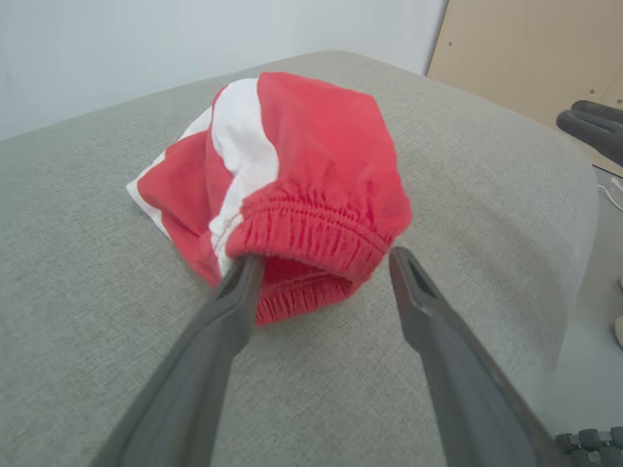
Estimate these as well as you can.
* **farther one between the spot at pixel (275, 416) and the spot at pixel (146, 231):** the spot at pixel (146, 231)
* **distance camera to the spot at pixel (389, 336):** 189 millimeters
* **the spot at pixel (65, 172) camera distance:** 254 millimeters
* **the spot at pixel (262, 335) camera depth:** 175 millimeters
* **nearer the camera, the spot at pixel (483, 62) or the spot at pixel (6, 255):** the spot at pixel (6, 255)
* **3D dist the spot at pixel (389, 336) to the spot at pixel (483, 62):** 1316 millimeters
